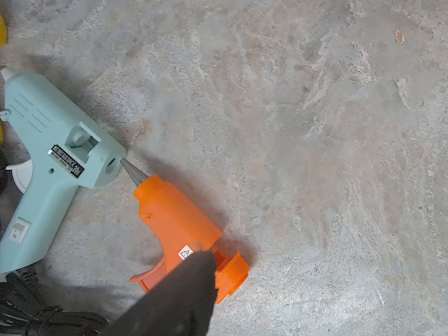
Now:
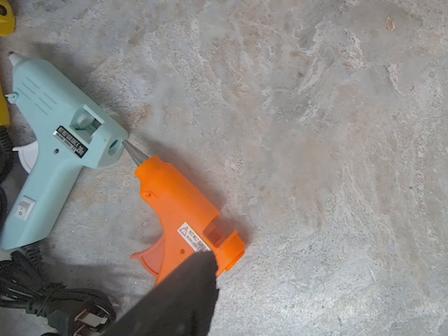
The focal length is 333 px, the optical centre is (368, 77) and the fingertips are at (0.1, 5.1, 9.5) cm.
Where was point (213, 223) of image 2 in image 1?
[215, 245]
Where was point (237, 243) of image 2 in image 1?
[241, 265]
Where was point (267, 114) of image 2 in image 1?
[271, 131]
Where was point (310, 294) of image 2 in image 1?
[315, 317]
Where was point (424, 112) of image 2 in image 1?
[434, 129]
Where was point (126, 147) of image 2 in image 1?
[125, 166]
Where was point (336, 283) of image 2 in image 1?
[342, 306]
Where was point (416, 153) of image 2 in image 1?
[426, 172]
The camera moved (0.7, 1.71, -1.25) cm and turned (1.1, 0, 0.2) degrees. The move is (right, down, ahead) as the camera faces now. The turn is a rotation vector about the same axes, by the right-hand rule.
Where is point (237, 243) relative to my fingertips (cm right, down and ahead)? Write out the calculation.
Same point in image 1: (241, 265)
Lens distortion: small
Without the rotation = (241, 265) rotated by (-1.1, 0, -0.2) degrees = (240, 274)
Parallax in y = 274 − 243 = 31 px
Pixels from centre = 274 − 77 = 197 px
Depth = (focal length × move down − pixels from centre × move ahead) ÷ parallax = (333 × 1.71 − 197 × (-1.25)) ÷ 31 = (569.43 − (-246.25)) ÷ 31 = 815.68 ÷ 31 = 26.3 cm
Right of the camera ≈ -10.3 cm
Down from the camera ≈ 12.2 cm
From the fingertips = (right, down, depth) − fingertips = (-10.3, 12.2, 26.3) − (0.1, 5.1, 9.5) = (-10.4, 7.1, 16.8) cm
Is that point where the fingertips would close? no
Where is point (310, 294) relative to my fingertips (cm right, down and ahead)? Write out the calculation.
Same point in image 1: (315, 317)
Lens distortion: small
Without the rotation = (315, 317) rotated by (-1.1, 0, -0.2) degrees = (315, 327)
Parallax in y = 327 − 294 = 33 px
Pixels from centre = 327 − 77 = 250 px
Depth = (focal length × move down − pixels from centre × move ahead) ÷ parallax = (333 × 1.71 − 250 × (-1.25)) ÷ 33 = (569.43 − (-312.5)) ÷ 33 = 881.93 ÷ 33 = 26.7 cm
Right of the camera ≈ -4.6 cm
Down from the camera ≈ 16.2 cm
From the fingertips = (right, down, depth) − fingertips = (-4.6, 16.2, 26.7) − (0.1, 5.1, 9.5) = (-4.7, 11.1, 17.2) cm
Is that point where the fingertips would close? no
